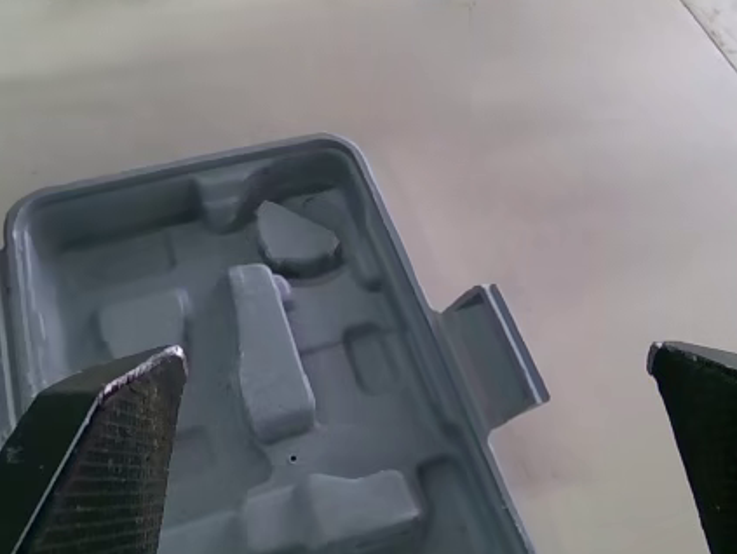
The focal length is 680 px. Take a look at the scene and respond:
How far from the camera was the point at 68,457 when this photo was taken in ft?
0.211

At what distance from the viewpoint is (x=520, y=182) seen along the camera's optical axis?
27.0 centimetres

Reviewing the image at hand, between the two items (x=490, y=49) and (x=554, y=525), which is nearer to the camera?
(x=554, y=525)

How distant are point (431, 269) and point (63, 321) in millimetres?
123

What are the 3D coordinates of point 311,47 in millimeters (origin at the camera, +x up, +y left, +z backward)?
(97, 25, -298)

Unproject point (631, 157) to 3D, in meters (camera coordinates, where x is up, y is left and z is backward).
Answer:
(0.049, -0.107, -0.285)

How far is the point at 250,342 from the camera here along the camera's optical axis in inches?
8.24

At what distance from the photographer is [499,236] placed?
25.5cm

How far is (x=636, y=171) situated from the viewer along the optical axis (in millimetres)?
281

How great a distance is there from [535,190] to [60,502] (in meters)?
0.234

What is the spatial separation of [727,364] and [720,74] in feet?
0.926

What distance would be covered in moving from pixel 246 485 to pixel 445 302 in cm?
9.1

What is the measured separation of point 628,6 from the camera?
34.0 centimetres

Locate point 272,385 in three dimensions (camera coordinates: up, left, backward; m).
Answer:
(-0.033, 0.029, -0.202)

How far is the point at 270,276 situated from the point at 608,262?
0.409 feet

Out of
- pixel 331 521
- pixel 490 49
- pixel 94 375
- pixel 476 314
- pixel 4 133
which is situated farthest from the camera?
pixel 490 49

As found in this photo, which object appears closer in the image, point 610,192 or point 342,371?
point 342,371

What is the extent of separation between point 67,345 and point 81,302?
0.016m

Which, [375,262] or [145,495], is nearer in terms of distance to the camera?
[145,495]

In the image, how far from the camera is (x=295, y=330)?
0.713 ft

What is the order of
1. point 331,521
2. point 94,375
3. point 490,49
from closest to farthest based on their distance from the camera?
point 94,375 → point 331,521 → point 490,49

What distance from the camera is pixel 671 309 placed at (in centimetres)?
24.6

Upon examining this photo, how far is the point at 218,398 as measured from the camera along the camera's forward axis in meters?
0.207
